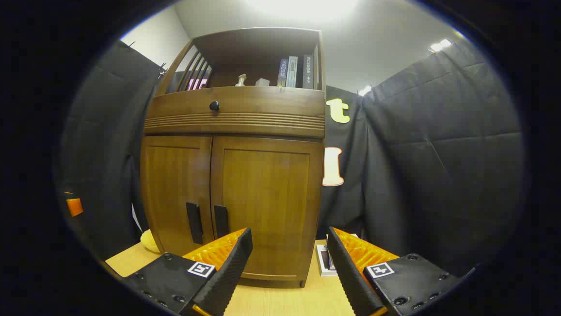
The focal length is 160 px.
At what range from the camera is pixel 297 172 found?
349mm

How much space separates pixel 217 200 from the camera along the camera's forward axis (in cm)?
35.1

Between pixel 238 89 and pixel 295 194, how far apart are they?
0.334 m

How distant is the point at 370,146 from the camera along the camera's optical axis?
3.119 ft

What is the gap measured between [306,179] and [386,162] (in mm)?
743

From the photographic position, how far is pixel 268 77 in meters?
0.693

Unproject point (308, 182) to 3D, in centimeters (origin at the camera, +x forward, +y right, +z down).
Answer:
(34.9, 6.3, 6.3)

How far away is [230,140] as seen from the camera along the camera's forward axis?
350mm

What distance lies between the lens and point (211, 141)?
351 millimetres

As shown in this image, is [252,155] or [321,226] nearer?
[252,155]

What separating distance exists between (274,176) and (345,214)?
2.784 feet

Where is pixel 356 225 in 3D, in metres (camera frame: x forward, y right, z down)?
(0.924, 0.545, 0.555)

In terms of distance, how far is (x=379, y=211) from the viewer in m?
0.752

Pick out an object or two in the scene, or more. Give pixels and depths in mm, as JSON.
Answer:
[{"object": "small dark knob", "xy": [214, 105], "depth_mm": 342}]

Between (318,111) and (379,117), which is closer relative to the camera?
(318,111)

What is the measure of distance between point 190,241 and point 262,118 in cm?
45.4

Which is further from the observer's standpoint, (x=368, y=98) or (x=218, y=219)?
(x=368, y=98)

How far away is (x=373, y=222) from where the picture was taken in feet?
2.526
